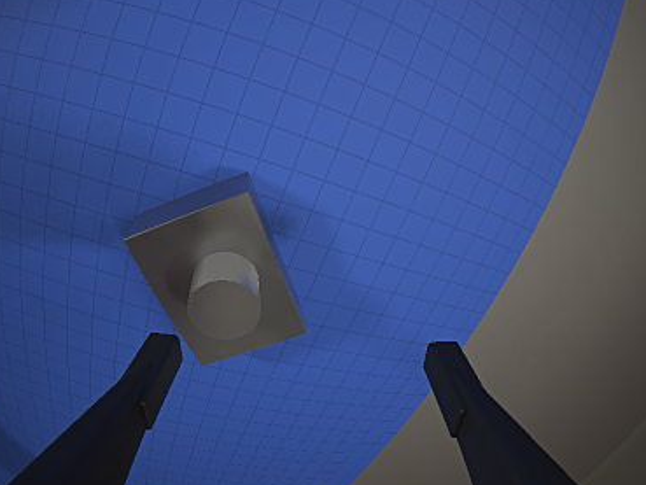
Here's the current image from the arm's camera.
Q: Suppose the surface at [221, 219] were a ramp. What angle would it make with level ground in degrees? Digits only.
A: 0
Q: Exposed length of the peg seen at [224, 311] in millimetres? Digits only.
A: 22
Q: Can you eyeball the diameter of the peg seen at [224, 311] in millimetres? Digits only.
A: 29
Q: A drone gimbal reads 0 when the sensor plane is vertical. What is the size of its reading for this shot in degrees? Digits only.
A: 61
